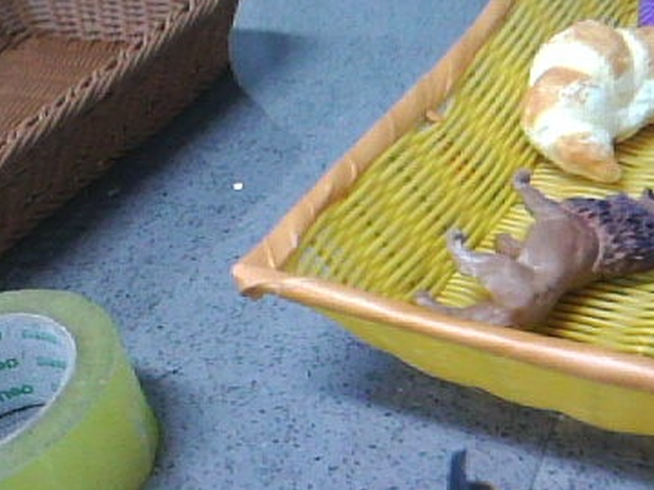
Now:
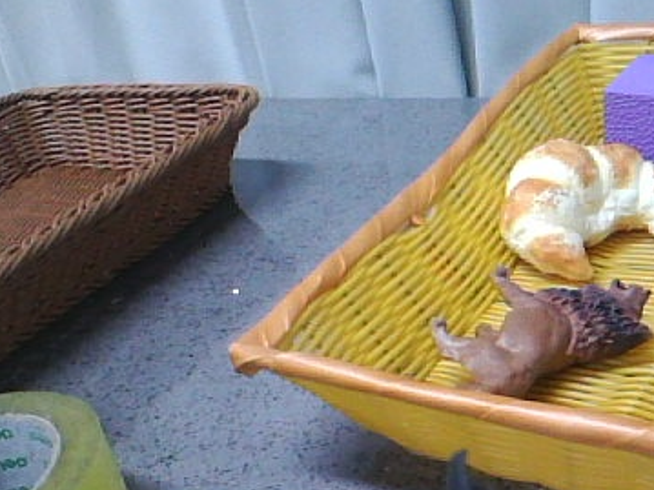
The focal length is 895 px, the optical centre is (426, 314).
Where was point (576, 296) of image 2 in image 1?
[605, 207]
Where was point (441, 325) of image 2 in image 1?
[458, 237]
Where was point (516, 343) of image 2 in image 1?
[539, 259]
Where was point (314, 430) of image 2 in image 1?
[324, 345]
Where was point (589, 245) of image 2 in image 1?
[617, 141]
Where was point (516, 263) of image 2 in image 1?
[537, 160]
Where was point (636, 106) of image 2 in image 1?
out of view
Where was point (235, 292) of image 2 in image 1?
[238, 187]
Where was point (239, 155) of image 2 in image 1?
[238, 26]
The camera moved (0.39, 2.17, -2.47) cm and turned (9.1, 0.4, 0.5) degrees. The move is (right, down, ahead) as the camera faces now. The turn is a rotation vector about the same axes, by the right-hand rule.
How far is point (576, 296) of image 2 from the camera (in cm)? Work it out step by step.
Match in image 1: (605, 207)
Lens distortion: small
Without the rotation = (605, 207) rotated by (-9.1, -0.4, -0.5) degrees = (597, 348)
Shift in y = 348 − 296 = 52 px
Pixels from centre = 348 − 314 = 34 px
Depth = (focal length × move down − pixels from centre × move ahead) ÷ shift = (895 × 2.17 − 34 × (-2.47)) ÷ 52 = (1942.15 − (-83.98)) ÷ 52 = 2026.13 ÷ 52 = 39.0 cm
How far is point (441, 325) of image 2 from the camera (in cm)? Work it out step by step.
Match in image 1: (458, 237)
Lens distortion: small
Without the rotation = (458, 237) rotated by (-9.1, -0.4, -0.5) degrees = (452, 379)
Shift in y = 379 − 325 = 54 px
Pixels from centre = 379 − 314 = 65 px
Depth = (focal length × move down − pixels from centre × move ahead) ÷ shift = (895 × 2.17 − 65 × (-2.47)) ÷ 54 = (1942.15 − (-160.55)) ÷ 54 = 2102.7 ÷ 54 = 38.9 cm
